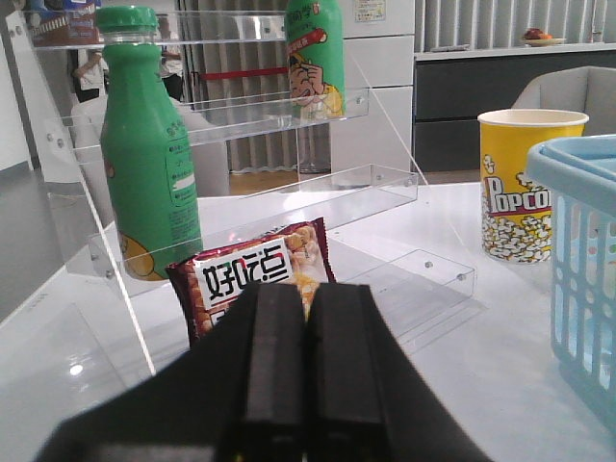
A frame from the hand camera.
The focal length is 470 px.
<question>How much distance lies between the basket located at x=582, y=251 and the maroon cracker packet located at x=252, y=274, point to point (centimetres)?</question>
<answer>roughly 24.0 centimetres</answer>
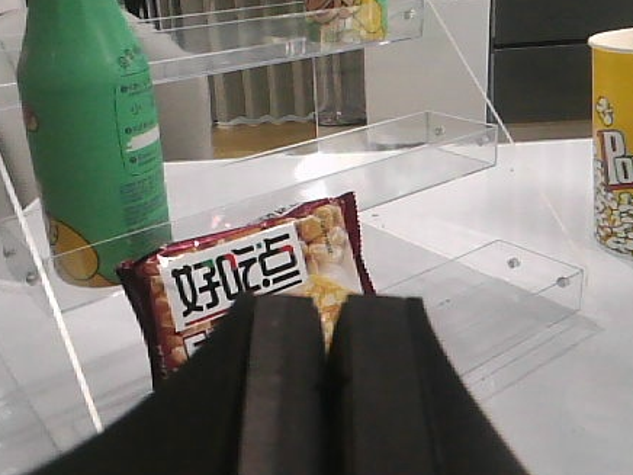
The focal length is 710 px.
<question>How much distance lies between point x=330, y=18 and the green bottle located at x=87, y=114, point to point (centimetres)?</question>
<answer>roughly 22.4 centimetres</answer>
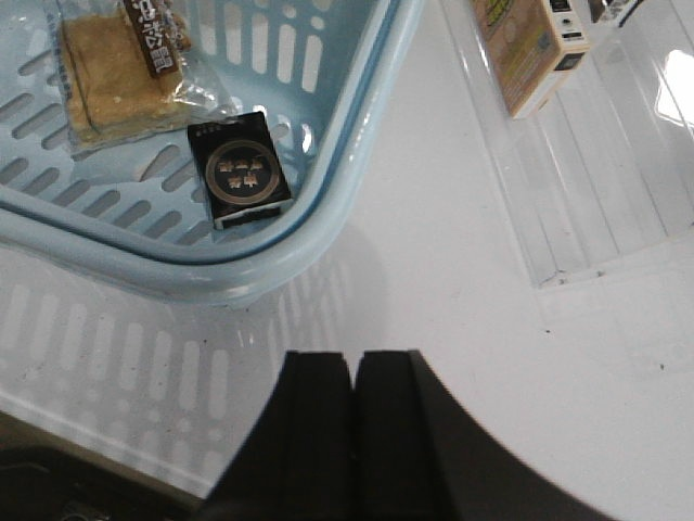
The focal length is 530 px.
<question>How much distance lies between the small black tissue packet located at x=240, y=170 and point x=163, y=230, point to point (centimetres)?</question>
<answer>roughly 6.8 centimetres</answer>
